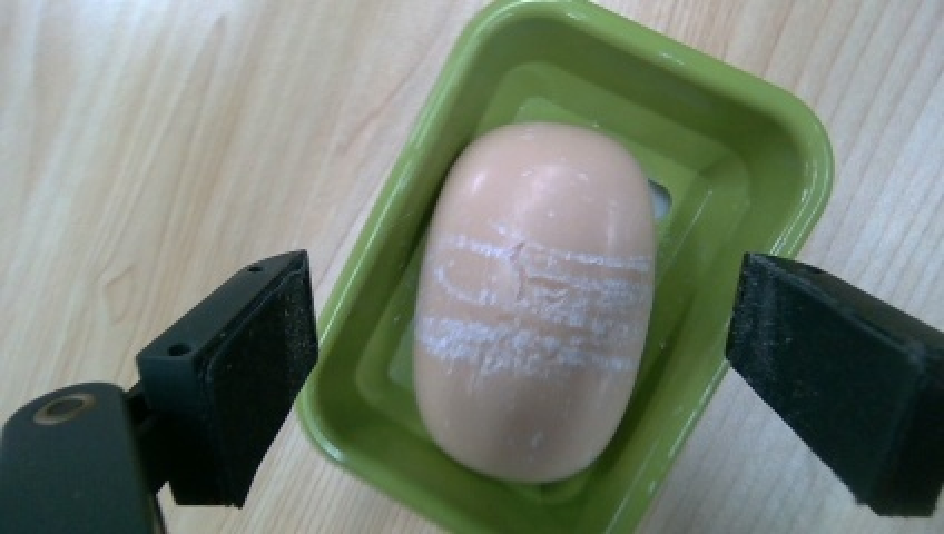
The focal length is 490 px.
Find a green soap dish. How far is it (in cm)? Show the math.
Pixel: (553, 61)
Edge pixels: (384, 192), (723, 364)
Size in pixels = √((723 − 384)² + (364 − 192)²) = 380 px
True size ≈ 8.8 cm
Depth = focal length × true size ÷ size in pixels = 490 × 8.8 ÷ 380 = 11.3 cm
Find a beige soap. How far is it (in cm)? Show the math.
Pixel: (535, 301)
Edge pixels: (508, 479), (559, 125)
Size in pixels = √((559 − 508)² + (479 − 125)²) = 358 px
True size ≈ 8.7 cm
Depth = focal length × true size ÷ size in pixels = 490 × 8.7 ÷ 358 = 11.9 cm
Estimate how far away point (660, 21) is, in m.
0.137
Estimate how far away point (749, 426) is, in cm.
13.9
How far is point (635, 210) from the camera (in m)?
0.110
